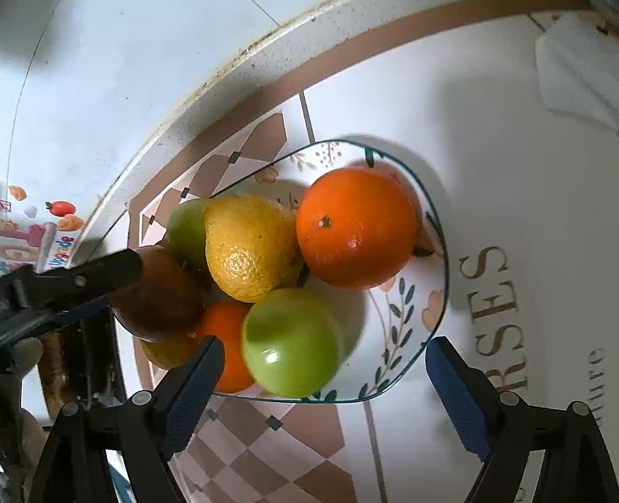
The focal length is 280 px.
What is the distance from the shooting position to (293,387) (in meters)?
0.127

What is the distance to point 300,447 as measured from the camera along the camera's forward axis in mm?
184

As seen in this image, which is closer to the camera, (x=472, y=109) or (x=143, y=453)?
(x=143, y=453)

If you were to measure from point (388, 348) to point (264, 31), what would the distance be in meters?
0.273

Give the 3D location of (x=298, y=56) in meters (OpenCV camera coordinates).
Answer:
(-0.013, -0.185, 0.223)

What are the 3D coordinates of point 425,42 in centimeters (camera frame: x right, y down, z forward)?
(9.1, -17.2, 17.0)

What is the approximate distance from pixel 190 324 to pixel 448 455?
0.189 metres

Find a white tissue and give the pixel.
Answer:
(597, 74)

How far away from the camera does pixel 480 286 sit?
0.138 metres

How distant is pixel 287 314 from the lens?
5.09 inches

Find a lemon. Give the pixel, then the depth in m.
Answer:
[251, 246], 0.147 m

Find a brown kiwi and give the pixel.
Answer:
(161,299)

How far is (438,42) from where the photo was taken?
16.4cm

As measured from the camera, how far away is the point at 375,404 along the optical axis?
0.161m

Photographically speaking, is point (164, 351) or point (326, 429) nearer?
point (326, 429)

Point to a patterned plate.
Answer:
(402, 317)

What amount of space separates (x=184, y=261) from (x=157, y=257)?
3.0 cm

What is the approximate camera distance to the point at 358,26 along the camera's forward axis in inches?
7.61

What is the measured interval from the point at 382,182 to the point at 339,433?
0.167m

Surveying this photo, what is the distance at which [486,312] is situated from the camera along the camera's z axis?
0.134 metres

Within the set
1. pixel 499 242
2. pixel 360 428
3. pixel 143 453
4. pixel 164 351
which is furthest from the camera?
pixel 164 351
